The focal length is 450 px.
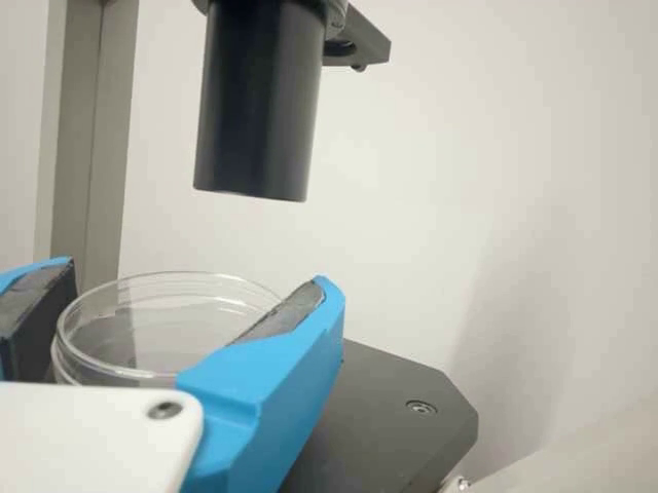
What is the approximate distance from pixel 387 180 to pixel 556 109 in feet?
0.56

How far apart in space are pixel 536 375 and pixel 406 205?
0.663ft

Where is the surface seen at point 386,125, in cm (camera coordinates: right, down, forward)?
(6.0, -12.7, 47.4)

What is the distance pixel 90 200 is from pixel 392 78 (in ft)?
1.06

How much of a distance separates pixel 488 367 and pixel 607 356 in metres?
0.10

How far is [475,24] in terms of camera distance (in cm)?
40.7

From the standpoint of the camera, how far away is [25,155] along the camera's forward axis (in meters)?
0.87

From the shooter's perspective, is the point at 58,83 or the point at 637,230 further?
the point at 637,230

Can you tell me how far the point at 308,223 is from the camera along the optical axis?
1.762ft

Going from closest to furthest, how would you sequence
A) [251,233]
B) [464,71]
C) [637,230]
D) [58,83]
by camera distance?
[58,83] < [637,230] < [464,71] < [251,233]

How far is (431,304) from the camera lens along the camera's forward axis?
0.46 metres

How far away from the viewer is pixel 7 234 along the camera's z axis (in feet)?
2.94

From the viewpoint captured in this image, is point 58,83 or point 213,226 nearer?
point 58,83

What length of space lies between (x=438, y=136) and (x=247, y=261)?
294mm

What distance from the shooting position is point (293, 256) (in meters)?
0.55

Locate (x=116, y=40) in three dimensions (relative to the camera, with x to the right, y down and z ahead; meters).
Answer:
(-0.115, -0.111, 0.245)

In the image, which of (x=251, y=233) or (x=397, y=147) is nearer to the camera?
(x=397, y=147)

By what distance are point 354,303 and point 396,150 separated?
17.6 centimetres

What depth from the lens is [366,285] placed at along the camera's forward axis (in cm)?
50.0

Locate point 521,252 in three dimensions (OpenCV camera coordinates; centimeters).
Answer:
(17.3, 0.6, 40.5)

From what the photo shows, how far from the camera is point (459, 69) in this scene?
421mm

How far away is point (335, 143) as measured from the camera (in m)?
0.50

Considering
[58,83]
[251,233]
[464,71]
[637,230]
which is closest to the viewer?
[58,83]
